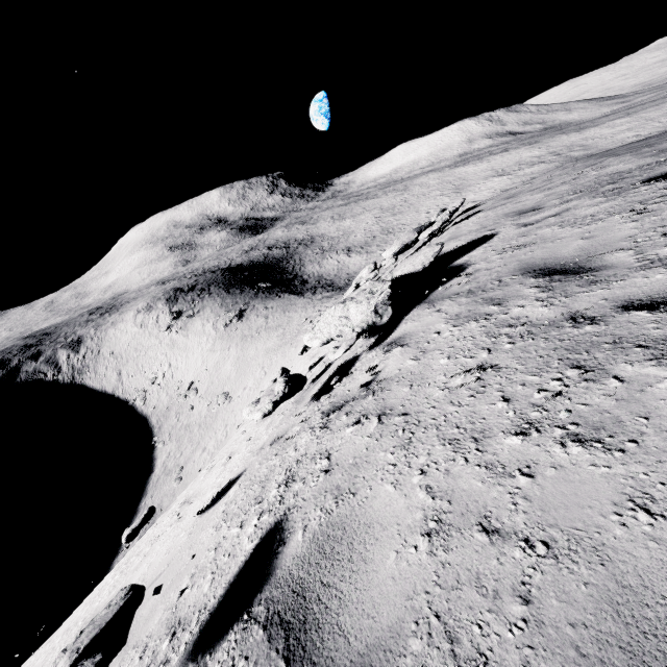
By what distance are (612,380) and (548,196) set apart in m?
6.97

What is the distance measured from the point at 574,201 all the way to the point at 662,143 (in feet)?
11.8

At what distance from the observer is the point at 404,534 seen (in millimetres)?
1693

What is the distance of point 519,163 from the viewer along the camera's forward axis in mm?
71250

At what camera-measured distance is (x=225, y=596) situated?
215 centimetres

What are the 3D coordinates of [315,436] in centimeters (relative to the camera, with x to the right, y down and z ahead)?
(-19, 108, 351)

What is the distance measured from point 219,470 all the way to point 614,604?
6.44 meters

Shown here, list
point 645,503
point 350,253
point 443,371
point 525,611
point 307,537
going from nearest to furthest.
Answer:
1. point 525,611
2. point 645,503
3. point 307,537
4. point 443,371
5. point 350,253

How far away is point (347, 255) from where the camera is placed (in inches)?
2847

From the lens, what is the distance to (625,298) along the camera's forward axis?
2.62m

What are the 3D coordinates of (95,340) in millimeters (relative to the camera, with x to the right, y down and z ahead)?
(-45655, 1299, 63938)

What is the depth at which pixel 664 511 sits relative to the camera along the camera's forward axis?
50.1 inches

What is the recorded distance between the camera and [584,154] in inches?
2281

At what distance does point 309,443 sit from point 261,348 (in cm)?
4485

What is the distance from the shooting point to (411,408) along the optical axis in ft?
8.71

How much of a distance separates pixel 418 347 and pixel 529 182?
38.8ft

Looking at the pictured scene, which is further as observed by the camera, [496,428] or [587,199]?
[587,199]

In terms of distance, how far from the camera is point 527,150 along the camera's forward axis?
247 ft

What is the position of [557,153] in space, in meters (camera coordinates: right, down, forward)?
(44.24, -35.58, 66.00)

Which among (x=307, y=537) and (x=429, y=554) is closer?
(x=429, y=554)

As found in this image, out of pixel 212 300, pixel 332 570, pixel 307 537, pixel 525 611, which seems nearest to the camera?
pixel 525 611

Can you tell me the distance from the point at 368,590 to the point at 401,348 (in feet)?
8.34

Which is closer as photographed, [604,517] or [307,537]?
[604,517]
